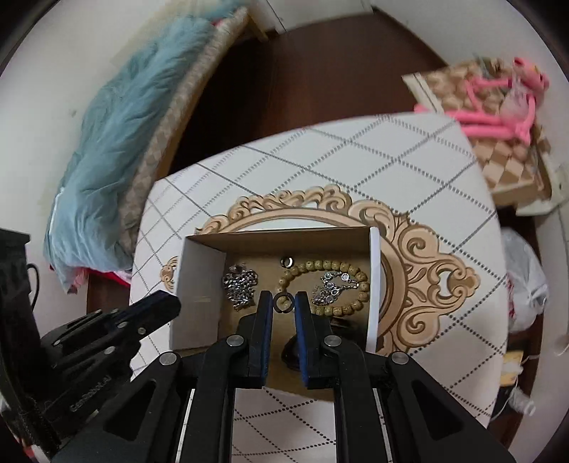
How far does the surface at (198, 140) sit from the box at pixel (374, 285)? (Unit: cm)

134.1 centimeters.

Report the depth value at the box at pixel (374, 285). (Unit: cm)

12.3 centimeters.

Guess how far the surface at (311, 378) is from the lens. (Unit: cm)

6.5 centimeters.

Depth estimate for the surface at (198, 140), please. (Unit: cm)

115.5 centimeters.

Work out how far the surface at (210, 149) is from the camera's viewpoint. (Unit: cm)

107.3 centimeters.

